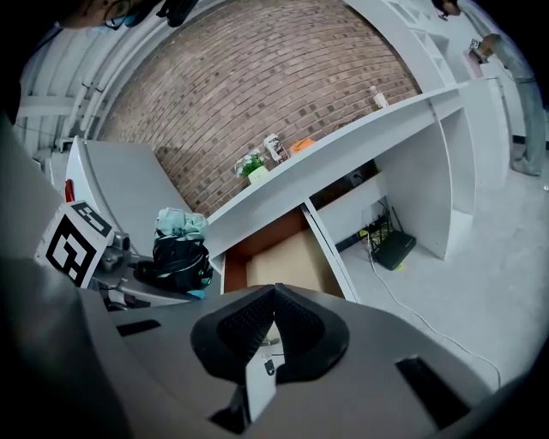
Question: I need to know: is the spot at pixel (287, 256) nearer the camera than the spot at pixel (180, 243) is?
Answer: no

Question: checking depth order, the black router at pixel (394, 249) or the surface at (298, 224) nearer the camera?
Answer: the surface at (298, 224)

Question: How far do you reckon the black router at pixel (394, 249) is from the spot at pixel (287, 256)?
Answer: 26.5 inches

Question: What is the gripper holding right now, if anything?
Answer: Nothing

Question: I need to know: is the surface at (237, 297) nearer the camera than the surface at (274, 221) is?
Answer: yes

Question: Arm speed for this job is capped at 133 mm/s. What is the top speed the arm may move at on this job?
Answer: 133 mm/s

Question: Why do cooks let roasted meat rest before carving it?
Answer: Resting helps the meat keep its juices when it is cut.

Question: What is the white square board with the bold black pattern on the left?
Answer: It looks like a printed fiducial marker, the kind cameras use for tracking.

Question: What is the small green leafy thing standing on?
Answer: The long white ledge

